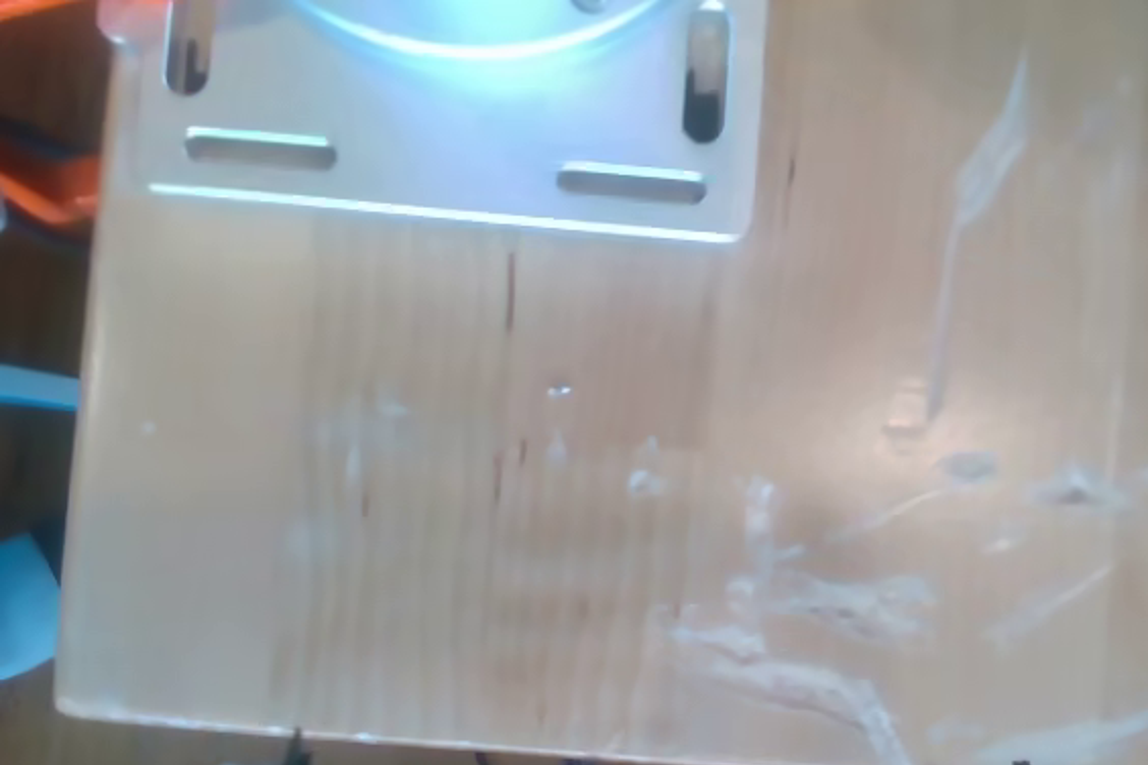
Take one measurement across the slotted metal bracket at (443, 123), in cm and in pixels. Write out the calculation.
Actual size ≈ 13.2 cm
Opposite edges: (117, 123), (760, 123)
Size in the image = 760 - 117 = 643 px
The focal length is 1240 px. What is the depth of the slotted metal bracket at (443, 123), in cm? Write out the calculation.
Depth = focal length × actual size / size in the image = 1240 × 13.2 / 643 = 25.5 cm
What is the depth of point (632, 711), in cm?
26.3
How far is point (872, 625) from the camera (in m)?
0.27
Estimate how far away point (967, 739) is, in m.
0.27
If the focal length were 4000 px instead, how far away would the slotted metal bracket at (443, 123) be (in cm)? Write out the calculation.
Depth = focal length × actual size / size in the image = 4000 × 13.2 / 643 = 82.1 cm
